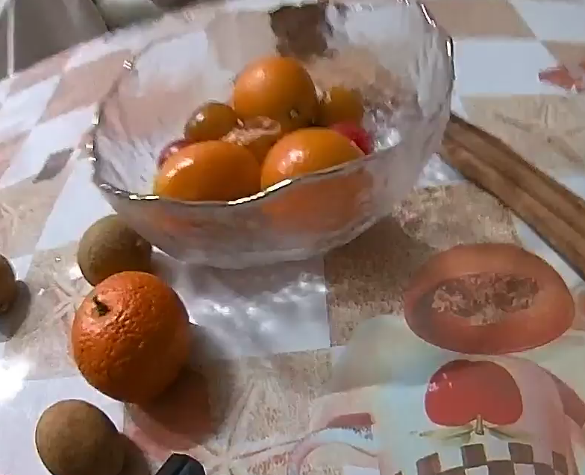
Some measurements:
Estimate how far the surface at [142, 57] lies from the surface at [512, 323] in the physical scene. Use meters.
0.175
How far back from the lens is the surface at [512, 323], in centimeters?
12.1
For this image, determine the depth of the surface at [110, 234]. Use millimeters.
150
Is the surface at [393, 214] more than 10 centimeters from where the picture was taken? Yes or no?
Yes.
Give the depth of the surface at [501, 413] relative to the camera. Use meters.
0.102
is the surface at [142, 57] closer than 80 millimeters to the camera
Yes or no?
No.
